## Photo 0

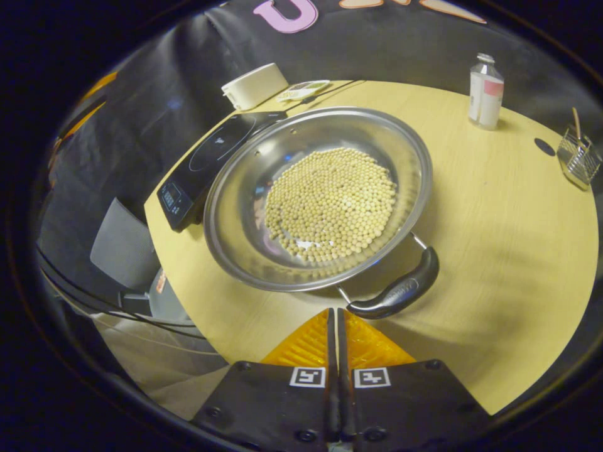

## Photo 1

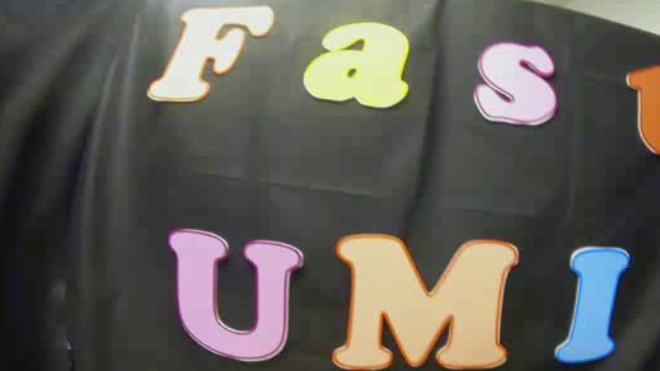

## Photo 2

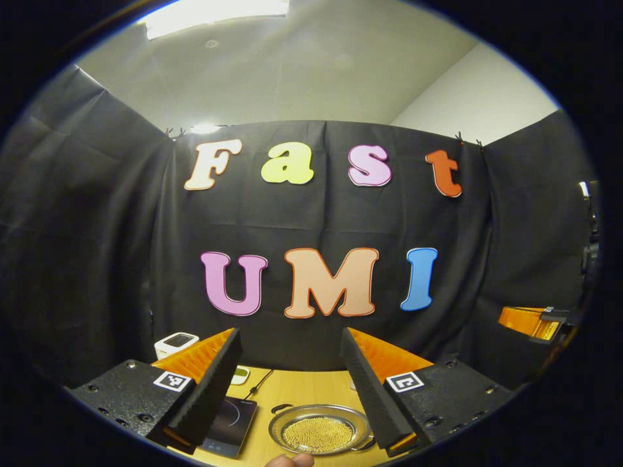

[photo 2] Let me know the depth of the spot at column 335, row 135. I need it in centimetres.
The spot at column 335, row 135 is at a depth of 86.8 cm.
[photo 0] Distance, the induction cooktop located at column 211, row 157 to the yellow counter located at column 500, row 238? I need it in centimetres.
The real-world distance between the induction cooktop located at column 211, row 157 and the yellow counter located at column 500, row 238 is approximately 50.2 cm.
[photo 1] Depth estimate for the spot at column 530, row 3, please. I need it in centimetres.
In camera coordinates, the spot at column 530, row 3 has a depth of 86.1 cm.
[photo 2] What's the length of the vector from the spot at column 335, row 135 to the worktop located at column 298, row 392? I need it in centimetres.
The distance separating the spot at column 335, row 135 and the worktop located at column 298, row 392 is roughly 124.1 cm.
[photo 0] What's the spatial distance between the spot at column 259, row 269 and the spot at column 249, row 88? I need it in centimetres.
The estimated distance from the spot at column 249, row 88 to the spot at column 259, row 269 is 67.9 cm.
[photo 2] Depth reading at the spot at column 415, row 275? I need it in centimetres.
By my estimate, the spot at column 415, row 275 is 72.7 cm from the camera.
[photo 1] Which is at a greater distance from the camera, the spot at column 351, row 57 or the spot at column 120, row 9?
From the camera's viewpoint, the farther of the spot at column 351, row 57 and the spot at column 120, row 9 is the spot at column 120, row 9.
